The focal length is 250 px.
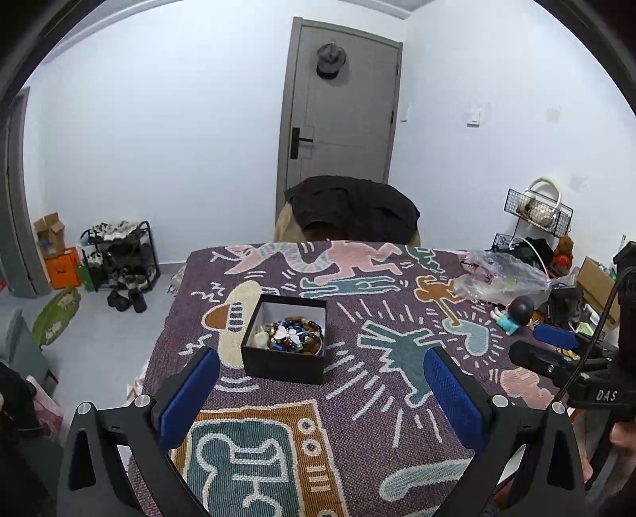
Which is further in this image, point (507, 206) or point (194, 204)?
point (194, 204)

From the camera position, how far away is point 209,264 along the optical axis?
1.723ft

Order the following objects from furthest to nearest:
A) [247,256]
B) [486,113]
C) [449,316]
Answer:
[486,113] → [247,256] → [449,316]

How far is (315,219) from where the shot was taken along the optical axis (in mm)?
750

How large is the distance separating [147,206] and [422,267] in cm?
184.1

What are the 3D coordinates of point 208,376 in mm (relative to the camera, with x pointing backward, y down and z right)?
(-95, 45, -50)

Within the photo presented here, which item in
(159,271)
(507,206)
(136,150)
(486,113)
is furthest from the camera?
(159,271)

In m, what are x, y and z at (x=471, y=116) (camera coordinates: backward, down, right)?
(-0.902, -0.845, 0.799)

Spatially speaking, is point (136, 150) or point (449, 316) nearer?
point (449, 316)

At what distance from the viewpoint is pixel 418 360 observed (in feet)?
1.14

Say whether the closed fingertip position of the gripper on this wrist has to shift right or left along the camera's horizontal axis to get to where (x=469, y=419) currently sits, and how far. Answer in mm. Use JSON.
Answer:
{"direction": "right", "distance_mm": 53}

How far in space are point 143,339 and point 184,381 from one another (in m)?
1.52

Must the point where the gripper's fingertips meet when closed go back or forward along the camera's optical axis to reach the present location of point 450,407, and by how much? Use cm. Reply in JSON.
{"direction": "back", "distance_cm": 5.2}

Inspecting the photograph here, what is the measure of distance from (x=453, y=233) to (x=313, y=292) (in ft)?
3.56

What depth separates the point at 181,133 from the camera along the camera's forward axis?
1.27 metres

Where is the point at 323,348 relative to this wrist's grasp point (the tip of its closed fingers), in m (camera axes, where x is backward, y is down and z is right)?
(-0.159, 0.053, 0.004)

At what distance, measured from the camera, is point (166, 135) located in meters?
1.24

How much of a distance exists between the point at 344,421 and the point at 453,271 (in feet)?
1.81

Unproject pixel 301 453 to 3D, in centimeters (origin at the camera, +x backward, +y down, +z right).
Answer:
(-21.5, 19.2, -2.0)

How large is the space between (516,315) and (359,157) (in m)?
1.66

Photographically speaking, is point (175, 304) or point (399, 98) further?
point (399, 98)

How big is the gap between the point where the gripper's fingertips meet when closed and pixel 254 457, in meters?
0.19

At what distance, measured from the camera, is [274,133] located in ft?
4.83

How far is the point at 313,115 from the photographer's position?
145.0cm

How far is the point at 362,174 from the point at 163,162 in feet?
4.96

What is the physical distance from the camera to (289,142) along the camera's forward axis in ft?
5.00

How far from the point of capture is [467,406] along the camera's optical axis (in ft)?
0.22
